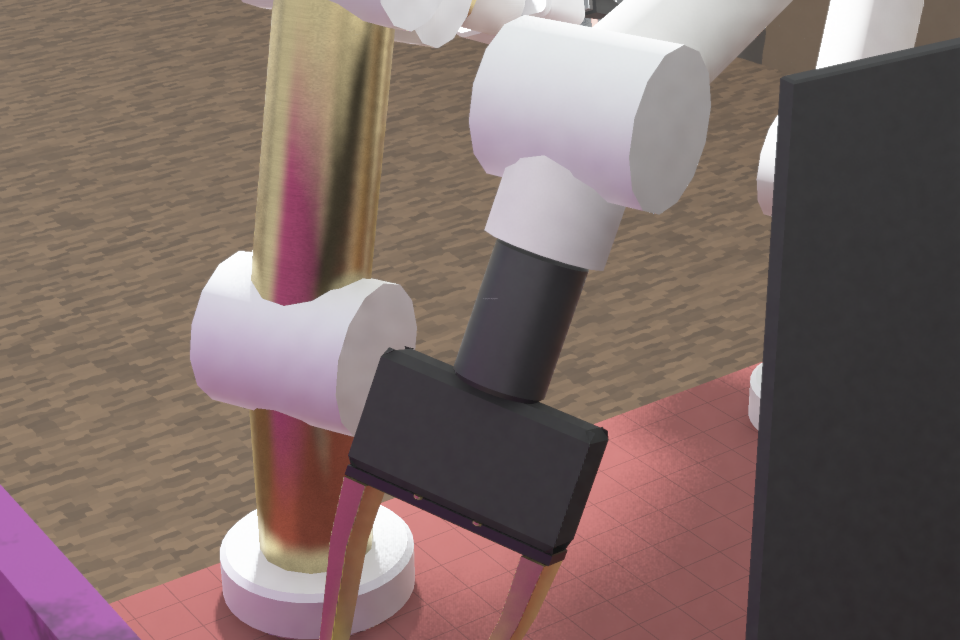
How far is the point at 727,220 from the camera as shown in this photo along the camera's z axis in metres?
3.541

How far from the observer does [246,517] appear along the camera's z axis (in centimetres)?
124.7

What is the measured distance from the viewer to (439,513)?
3.108 feet

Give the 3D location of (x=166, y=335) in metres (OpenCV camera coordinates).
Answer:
(-0.519, 0.026, 3.146)

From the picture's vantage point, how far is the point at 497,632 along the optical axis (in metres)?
0.936

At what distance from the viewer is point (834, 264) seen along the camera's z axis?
74.0 centimetres

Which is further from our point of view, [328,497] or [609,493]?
[609,493]

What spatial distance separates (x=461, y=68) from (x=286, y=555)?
10.567ft

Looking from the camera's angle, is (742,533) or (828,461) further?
(742,533)

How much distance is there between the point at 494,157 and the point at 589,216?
0.056 m

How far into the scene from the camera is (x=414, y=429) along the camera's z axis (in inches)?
37.33

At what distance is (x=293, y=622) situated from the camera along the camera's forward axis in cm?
117.4

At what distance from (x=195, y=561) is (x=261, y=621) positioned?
139.4 centimetres

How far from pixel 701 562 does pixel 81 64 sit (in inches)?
133.23

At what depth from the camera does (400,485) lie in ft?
3.138

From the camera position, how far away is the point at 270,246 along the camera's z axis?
111.4cm

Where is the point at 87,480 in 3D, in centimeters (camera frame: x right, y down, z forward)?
(-56.5, 23.1, 273.8)

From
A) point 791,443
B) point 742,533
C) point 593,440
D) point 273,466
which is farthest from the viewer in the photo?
point 742,533

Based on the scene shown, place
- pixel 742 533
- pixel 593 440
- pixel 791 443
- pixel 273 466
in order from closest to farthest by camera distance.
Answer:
pixel 791 443, pixel 593 440, pixel 273 466, pixel 742 533

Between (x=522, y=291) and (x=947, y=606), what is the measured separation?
245mm

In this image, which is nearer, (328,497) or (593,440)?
(593,440)

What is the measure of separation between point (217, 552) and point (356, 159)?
5.078 ft

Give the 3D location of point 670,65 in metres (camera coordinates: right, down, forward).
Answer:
(0.089, -0.118, 0.885)
